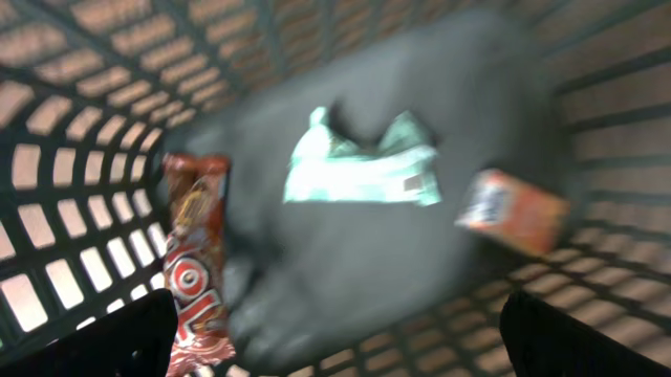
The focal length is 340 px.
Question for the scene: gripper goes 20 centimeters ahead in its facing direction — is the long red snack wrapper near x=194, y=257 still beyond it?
No.
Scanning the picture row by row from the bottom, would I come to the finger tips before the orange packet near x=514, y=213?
Yes.
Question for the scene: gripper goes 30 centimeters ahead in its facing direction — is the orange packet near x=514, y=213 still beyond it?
No.
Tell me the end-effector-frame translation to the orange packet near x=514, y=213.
Move 5.8 inches right, 2.7 inches down and 6.8 inches forward.
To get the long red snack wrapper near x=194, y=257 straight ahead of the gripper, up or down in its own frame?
Move the gripper down.
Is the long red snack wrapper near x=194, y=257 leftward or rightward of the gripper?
My answer: left.
